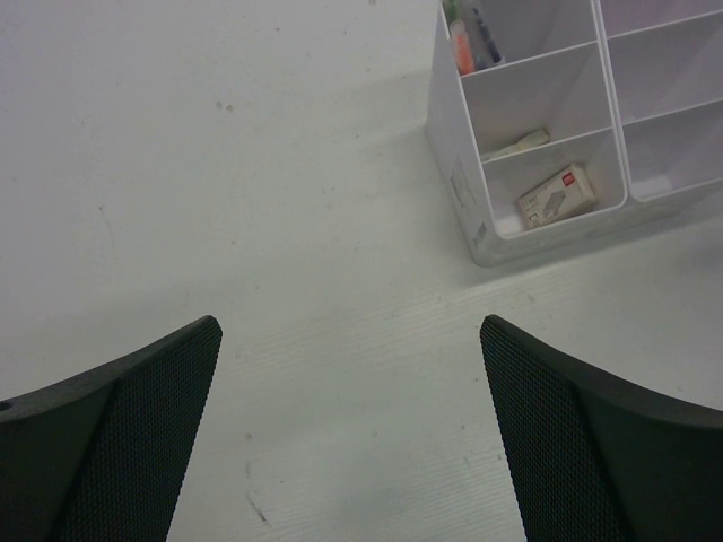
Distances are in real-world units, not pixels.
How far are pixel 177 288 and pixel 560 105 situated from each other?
33.2 cm

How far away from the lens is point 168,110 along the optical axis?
40.4cm

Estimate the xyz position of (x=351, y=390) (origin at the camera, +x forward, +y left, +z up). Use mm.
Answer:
(331, 12, -87)

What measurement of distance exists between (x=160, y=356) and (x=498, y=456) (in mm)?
278

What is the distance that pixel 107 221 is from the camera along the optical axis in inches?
14.75

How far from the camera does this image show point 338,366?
336mm

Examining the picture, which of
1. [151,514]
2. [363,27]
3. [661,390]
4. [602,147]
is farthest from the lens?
[363,27]

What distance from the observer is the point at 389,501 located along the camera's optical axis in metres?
0.309

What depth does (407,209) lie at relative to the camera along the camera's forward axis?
0.371 m

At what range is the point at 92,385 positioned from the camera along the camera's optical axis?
0.276ft

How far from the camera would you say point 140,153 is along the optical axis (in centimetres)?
39.2

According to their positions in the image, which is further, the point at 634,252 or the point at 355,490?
the point at 634,252

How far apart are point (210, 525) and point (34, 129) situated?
381 millimetres

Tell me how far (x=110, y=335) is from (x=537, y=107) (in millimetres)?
377

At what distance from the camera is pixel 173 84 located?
1.353ft

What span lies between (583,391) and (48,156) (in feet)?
1.549

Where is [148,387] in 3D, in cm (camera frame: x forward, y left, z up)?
(9.9, 5.0, -2.6)

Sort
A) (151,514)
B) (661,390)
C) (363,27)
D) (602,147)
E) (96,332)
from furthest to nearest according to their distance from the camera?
(363,27)
(96,332)
(661,390)
(602,147)
(151,514)

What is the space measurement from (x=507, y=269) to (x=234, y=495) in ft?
0.876

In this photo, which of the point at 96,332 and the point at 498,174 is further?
the point at 96,332

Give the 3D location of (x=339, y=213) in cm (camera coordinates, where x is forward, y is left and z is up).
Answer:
(37.1, 2.4, 5.1)

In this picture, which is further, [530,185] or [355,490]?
[530,185]

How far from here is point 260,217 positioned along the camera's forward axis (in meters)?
0.372
